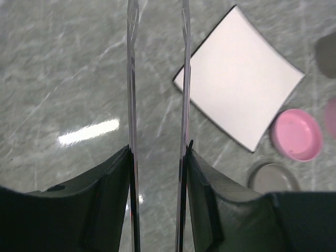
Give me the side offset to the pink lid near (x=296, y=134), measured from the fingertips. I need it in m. right: 0.289
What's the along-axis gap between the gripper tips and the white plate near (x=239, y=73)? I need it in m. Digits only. 0.269
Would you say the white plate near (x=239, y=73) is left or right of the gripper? right
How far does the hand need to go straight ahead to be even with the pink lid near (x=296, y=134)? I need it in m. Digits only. 0.197
